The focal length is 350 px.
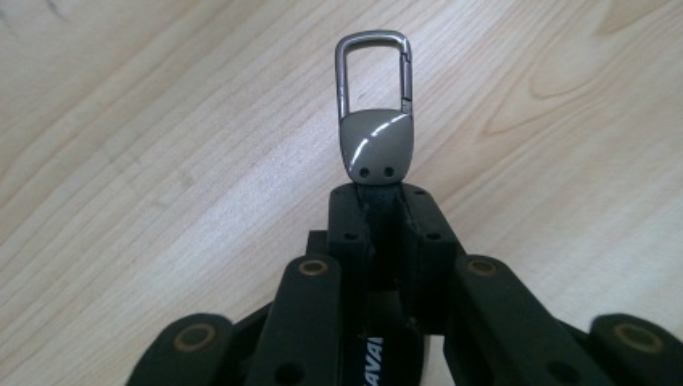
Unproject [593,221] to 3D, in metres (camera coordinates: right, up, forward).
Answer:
(0.111, -0.012, 0.153)

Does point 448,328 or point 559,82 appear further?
point 559,82

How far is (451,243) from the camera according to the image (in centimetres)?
7.8

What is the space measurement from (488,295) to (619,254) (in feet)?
0.422

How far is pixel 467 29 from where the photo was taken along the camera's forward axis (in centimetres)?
15.7

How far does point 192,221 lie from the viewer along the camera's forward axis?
155 mm

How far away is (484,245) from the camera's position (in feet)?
0.503

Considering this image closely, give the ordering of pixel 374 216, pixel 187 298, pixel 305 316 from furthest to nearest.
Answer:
pixel 187 298 → pixel 374 216 → pixel 305 316

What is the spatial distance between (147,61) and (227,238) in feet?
0.289

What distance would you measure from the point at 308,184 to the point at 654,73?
16.2cm

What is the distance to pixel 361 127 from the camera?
0.095 meters

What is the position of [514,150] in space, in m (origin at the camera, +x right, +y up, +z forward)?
(0.077, 0.019, 0.155)

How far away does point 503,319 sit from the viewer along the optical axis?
0.191 ft

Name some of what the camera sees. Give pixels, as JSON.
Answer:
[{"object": "grey metal snap-hook clip", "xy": [374, 105]}]

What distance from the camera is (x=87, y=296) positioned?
0.504 ft

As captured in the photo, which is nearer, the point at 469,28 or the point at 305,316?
the point at 305,316

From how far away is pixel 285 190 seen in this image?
0.508 ft
